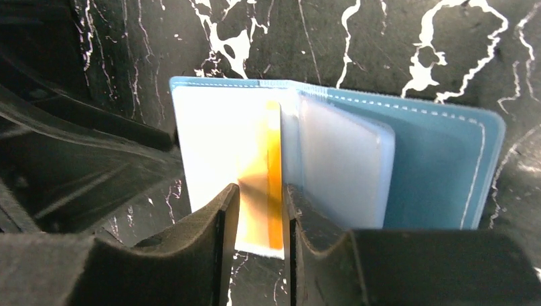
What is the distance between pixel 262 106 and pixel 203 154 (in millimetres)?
46

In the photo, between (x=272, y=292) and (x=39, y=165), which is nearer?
(x=39, y=165)

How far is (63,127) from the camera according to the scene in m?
0.13

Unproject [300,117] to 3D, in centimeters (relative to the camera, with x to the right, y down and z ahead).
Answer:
(1.4, -1.6, 13.2)

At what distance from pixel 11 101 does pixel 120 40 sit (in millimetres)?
110

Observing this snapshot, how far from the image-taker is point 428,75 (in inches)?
4.04

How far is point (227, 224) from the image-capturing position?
0.351ft

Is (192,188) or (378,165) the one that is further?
(192,188)

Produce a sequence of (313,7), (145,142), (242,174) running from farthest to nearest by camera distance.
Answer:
(145,142) → (242,174) → (313,7)

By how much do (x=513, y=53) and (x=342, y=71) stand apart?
5.6 centimetres

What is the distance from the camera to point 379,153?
105 millimetres

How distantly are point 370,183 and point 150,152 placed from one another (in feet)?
0.39

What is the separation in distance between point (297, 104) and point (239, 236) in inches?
3.35

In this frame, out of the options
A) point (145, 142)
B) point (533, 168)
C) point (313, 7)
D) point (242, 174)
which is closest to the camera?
point (533, 168)

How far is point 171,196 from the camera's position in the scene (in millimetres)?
239

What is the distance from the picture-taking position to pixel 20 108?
118 millimetres

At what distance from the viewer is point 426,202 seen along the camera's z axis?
114 millimetres

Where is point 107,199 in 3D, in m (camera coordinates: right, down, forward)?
(-0.090, 0.026, 0.160)

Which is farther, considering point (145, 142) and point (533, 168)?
point (145, 142)

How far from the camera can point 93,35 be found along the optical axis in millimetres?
229

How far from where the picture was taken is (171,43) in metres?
0.18

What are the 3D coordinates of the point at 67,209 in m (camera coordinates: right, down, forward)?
(-0.104, 0.029, 0.148)

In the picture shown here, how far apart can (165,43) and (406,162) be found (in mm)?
155
